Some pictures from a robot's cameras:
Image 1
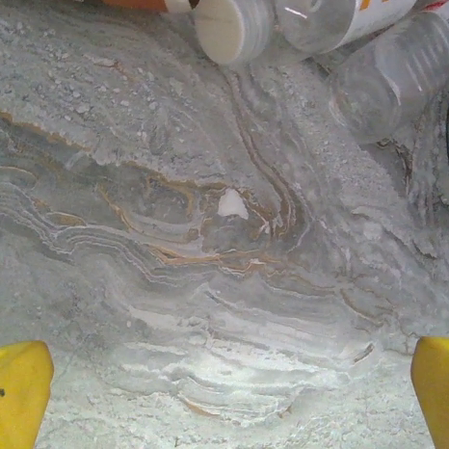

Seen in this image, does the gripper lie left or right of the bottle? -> left
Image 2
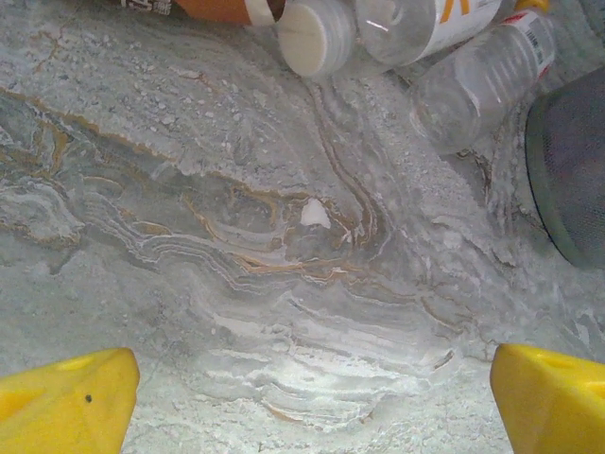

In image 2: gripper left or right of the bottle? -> left
